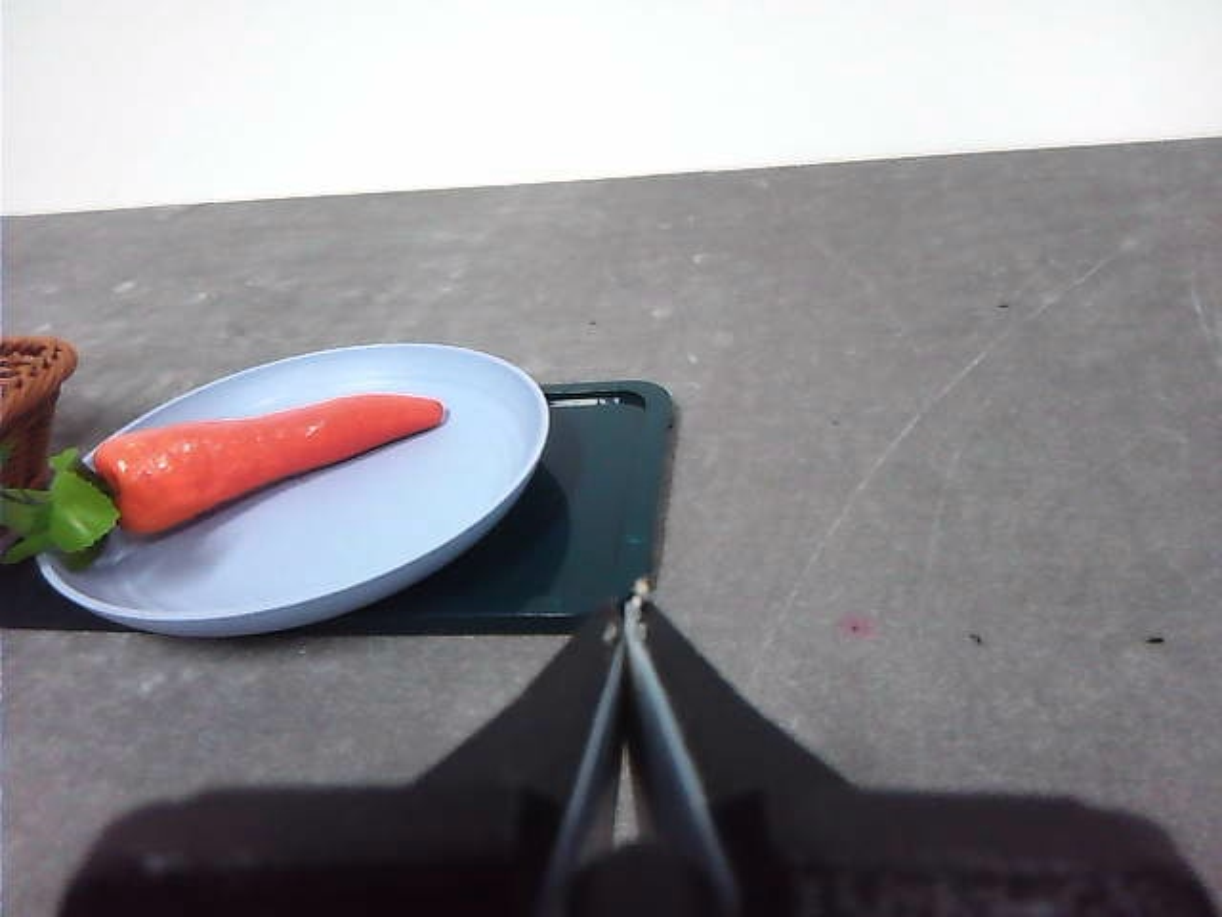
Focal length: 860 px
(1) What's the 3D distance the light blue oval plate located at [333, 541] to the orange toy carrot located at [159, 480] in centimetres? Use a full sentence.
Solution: The vector from the light blue oval plate located at [333, 541] to the orange toy carrot located at [159, 480] has a length of 6.8 cm.
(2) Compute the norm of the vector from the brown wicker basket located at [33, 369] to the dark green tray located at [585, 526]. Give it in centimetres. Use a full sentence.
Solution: The distance of the brown wicker basket located at [33, 369] from the dark green tray located at [585, 526] is about 25.0 cm.
